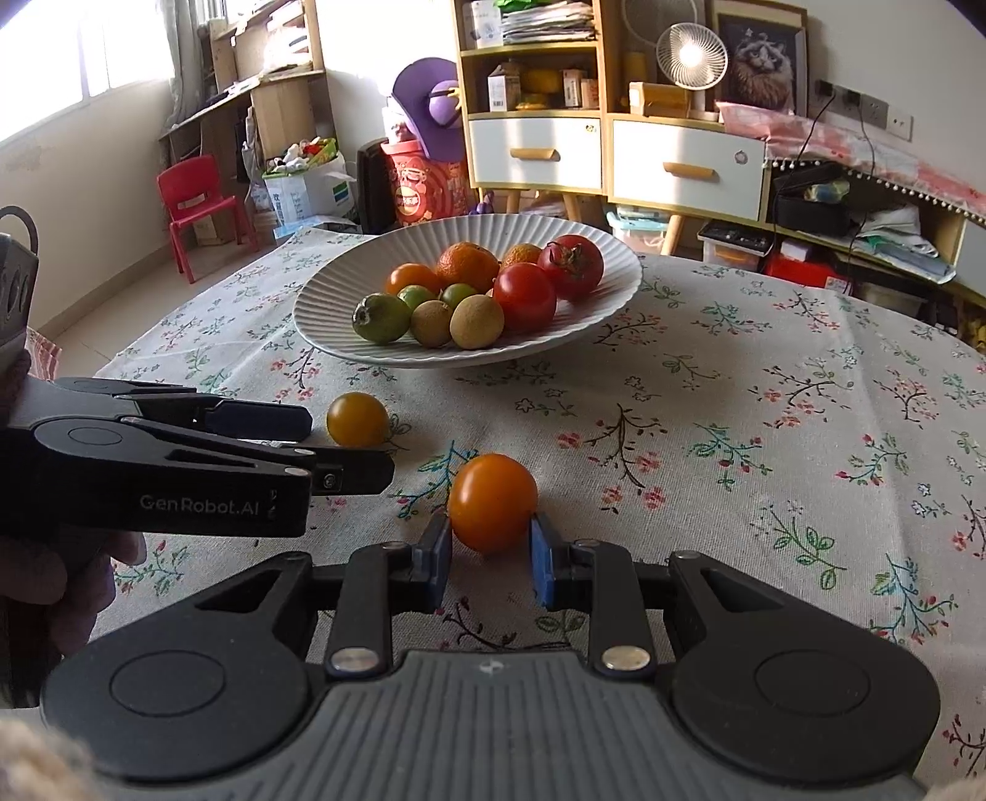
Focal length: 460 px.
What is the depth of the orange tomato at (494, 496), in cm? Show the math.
True size ≈ 3.1 cm
Opposite edges: (472, 549), (511, 458)
Apparent size = √((511 - 472)² + (549 - 458)²) = 99 px
Depth = focal length · true size / apparent size = 460 · 3.1 / 99 = 14.4 cm
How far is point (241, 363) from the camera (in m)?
0.292
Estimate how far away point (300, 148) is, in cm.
133.5
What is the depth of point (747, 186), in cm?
81.1
